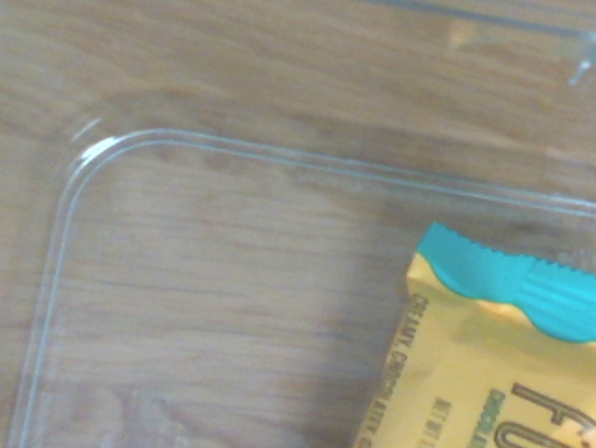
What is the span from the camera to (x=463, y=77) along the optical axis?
0.240 m

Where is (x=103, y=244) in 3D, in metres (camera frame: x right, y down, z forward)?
(-0.042, 0.004, 0.244)

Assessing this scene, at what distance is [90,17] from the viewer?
0.243 m

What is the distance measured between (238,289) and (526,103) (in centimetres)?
7.3

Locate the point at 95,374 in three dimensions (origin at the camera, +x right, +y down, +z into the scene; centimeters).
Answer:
(-4.3, 3.2, 24.2)

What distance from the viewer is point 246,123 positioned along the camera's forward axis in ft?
0.798

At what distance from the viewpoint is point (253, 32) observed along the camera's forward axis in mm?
242

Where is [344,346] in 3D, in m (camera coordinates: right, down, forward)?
(0.010, 0.026, 0.240)

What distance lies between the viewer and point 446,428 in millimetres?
206

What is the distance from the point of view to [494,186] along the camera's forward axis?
0.241 meters

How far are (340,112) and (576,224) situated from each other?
0.183 ft

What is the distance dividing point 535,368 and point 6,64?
5.05 inches

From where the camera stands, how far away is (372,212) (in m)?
0.243

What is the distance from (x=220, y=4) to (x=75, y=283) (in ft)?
0.222

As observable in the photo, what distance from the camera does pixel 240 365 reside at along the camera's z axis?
24.1 cm

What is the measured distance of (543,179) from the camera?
0.241m

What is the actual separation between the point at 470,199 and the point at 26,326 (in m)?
0.099

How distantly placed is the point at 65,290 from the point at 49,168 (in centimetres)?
2.7
